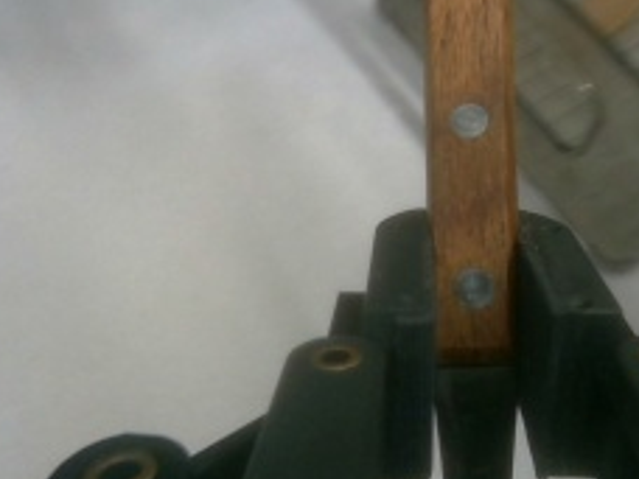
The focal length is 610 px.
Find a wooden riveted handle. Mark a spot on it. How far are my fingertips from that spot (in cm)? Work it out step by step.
Where the fingertips would meet: pixel (462, 254), depth ≈ 11.2 cm
Wooden riveted handle: pixel (477, 155), depth ≈ 8.3 cm
Ahead = object depth - fingertip depth = 8.3 - 11.2 = -2.9 cm
Right of the fingertips ≈ 0.0 cm
Down from the fingertips ≈ -1.5 cm
Straight-line distance = √(ahead² + right² + down²) = √((-2.9)² + 0.0² + (-1.5)²) = 3.3 cm
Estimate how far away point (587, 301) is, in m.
0.072
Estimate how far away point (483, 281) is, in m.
0.083
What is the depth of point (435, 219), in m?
0.084
